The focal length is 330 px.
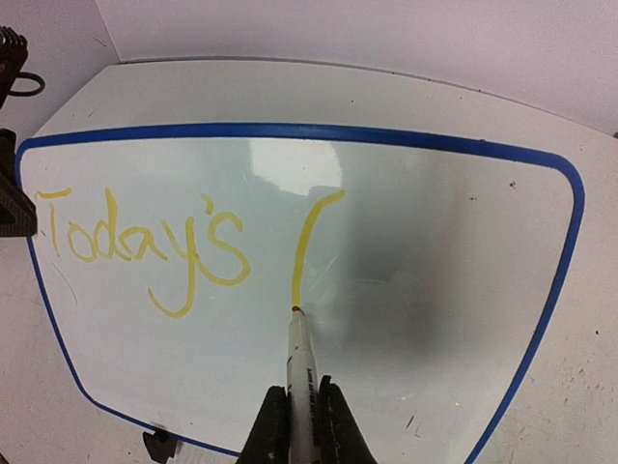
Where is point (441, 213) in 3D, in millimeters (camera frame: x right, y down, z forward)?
(53, -8, 118)

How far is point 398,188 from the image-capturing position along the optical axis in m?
0.12

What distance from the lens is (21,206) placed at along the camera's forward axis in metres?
0.15

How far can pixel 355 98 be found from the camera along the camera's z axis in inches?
17.78

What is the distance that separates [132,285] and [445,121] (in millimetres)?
419

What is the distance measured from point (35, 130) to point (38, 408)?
2.075 ft

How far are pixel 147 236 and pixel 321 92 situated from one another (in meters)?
0.40

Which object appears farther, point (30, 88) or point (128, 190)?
point (30, 88)

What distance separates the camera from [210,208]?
0.443 ft

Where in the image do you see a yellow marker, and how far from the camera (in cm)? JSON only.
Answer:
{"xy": [297, 353], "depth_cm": 11.0}

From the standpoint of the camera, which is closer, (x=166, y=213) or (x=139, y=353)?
(x=166, y=213)

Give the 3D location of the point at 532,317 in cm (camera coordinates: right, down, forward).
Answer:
(10.6, 3.9, 12.5)

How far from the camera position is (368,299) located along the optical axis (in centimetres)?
13.7

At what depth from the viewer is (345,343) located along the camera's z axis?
14.8 cm

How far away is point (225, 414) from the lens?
0.601 ft

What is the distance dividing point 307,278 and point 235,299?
3.6cm

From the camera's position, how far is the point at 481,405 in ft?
0.49

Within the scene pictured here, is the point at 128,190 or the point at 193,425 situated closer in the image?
the point at 128,190
